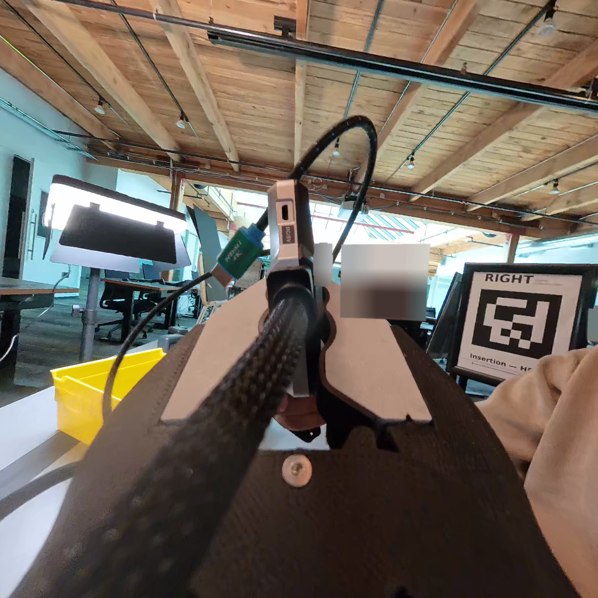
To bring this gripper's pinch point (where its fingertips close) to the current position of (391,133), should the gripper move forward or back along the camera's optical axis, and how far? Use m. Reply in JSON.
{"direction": "forward", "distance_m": 3.150}

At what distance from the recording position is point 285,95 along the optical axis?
3285mm

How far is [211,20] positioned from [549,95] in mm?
3007

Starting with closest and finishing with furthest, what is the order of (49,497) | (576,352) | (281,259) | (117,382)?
(281,259)
(49,497)
(576,352)
(117,382)

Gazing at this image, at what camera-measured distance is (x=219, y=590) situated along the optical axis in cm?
3.7

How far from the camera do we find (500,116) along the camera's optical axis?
3074 millimetres

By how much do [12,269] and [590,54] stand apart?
7.472 meters

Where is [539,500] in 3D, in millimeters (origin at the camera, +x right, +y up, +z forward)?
(286, -240, 298)

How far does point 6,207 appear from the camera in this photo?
154.15 inches

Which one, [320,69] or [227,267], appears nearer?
[227,267]

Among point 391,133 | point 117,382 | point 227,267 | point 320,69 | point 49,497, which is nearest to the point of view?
point 227,267

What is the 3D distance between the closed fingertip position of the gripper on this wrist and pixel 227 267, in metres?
0.047

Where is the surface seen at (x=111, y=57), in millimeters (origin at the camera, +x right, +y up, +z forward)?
(-2331, 2992, 3112)

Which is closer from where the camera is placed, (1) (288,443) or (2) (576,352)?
(2) (576,352)

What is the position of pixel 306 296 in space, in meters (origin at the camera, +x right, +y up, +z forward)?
(0.003, 0.001, 0.088)

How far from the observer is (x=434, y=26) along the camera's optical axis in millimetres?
2204

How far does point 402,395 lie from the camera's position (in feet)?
0.226

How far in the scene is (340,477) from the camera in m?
0.049

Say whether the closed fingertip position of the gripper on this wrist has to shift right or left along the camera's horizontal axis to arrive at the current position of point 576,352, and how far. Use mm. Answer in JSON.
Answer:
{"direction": "right", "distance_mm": 384}

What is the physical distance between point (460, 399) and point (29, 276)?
6.214m

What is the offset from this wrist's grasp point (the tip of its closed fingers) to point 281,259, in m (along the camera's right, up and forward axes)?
(-0.006, 0.006, -0.050)

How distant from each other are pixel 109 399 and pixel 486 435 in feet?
1.148

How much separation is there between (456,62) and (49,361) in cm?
480.6

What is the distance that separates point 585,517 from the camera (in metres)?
0.259

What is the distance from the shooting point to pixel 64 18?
2530mm

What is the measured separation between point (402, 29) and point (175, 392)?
344.6 cm

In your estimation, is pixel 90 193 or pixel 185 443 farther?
pixel 90 193
